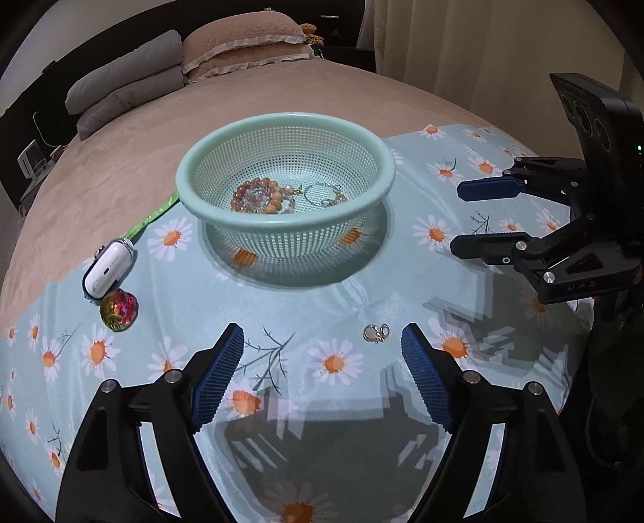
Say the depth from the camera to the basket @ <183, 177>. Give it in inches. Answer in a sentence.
The basket @ <183, 177> sits about 7.3 inches away.

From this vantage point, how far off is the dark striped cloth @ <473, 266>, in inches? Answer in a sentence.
I can't see the dark striped cloth here.

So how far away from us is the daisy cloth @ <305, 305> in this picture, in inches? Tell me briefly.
Close to 8.2 inches.

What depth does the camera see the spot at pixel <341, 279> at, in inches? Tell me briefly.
Looks like 8.9 inches.

